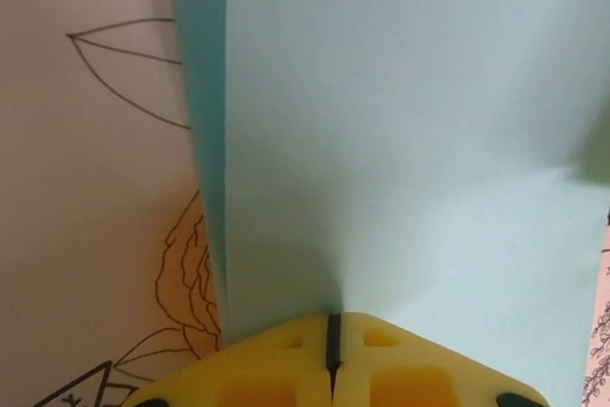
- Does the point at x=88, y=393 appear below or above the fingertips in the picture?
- Below
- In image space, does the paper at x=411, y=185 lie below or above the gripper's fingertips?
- Above
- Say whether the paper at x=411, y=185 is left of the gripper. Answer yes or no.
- No
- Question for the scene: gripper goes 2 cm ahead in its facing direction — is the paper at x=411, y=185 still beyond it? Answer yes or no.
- No
